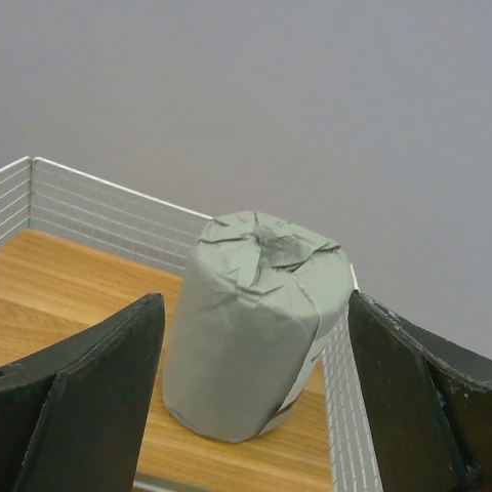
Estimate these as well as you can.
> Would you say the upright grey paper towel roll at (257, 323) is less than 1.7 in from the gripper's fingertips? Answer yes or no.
No
